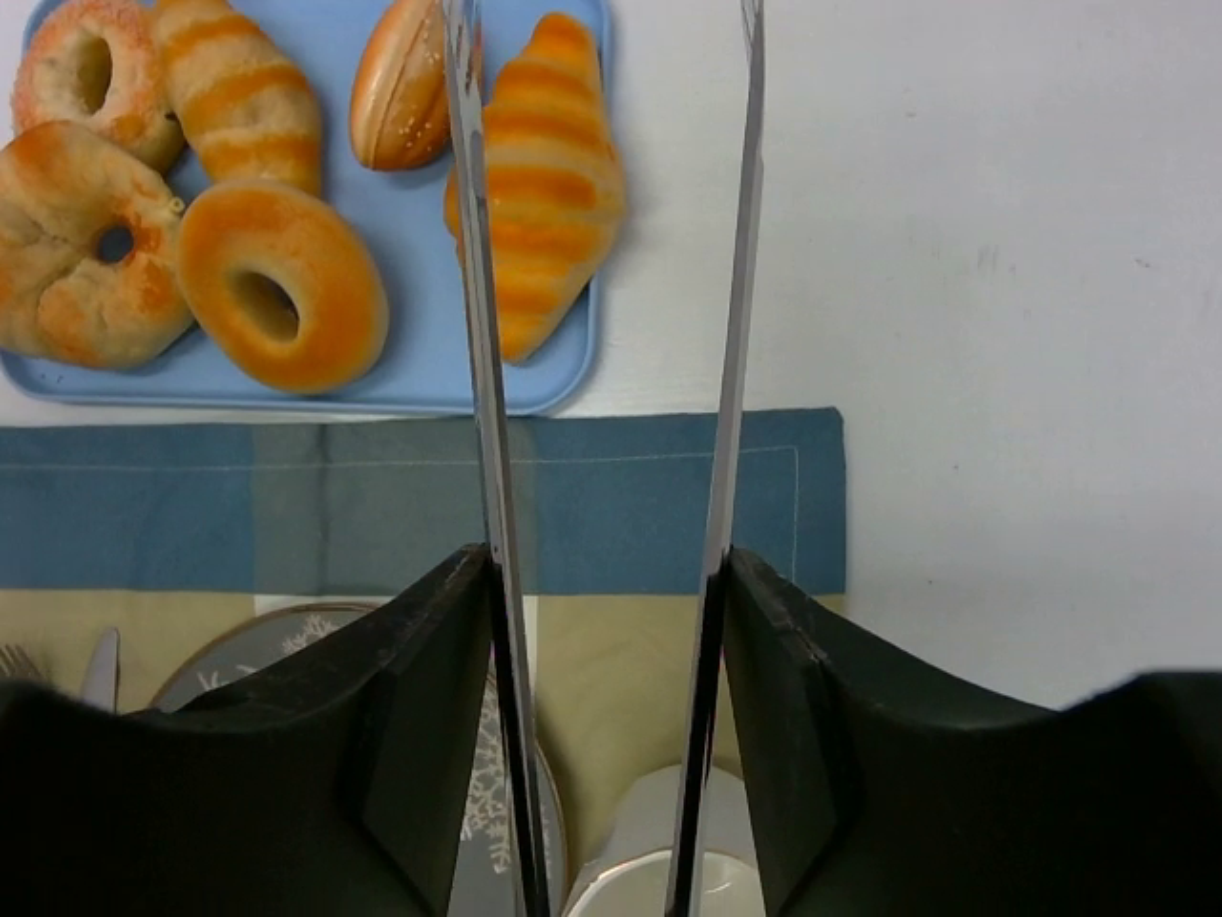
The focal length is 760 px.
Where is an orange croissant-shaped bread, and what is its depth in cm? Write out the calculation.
Pixel: (558, 205)
Edges: (487, 191), (622, 181)
Apparent size = sqrt((622 - 487)^2 + (191 - 181)^2) = 135 px
True size ≈ 5.6 cm
Depth = focal length * true size / apparent size = 760 * 5.6 / 135 = 31.5 cm
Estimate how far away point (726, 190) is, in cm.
34.7
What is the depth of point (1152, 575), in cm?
31.3
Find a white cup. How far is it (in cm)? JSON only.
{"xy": [621, 883], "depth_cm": 22.6}
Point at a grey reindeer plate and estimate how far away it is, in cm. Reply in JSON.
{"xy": [485, 887], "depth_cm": 32.7}
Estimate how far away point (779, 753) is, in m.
0.097
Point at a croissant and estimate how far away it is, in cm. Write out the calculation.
Pixel: (249, 109)
Edges: (181, 122), (298, 71)
Apparent size = sqrt((298 - 181)^2 + (122 - 71)^2) = 128 px
True size ≈ 5.8 cm
Depth = focal length * true size / apparent size = 760 * 5.8 / 128 = 34.4 cm
